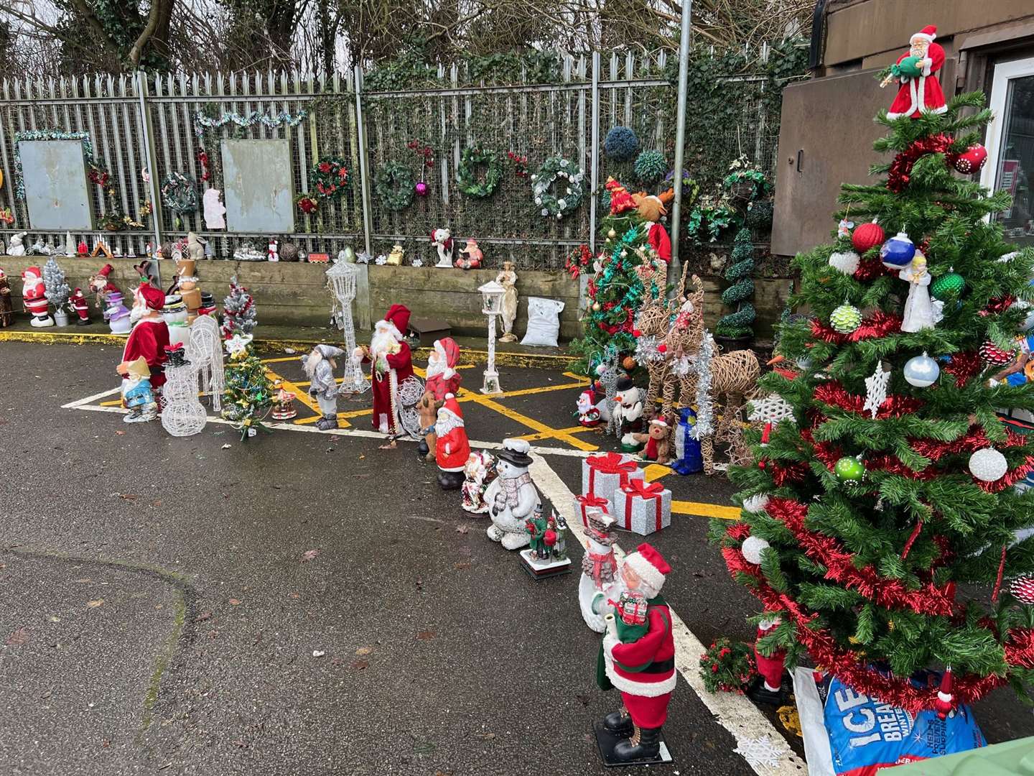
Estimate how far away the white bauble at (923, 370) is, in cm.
310.2
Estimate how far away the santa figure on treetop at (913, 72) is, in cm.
322.3
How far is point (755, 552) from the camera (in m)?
3.64
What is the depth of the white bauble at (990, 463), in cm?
306.2
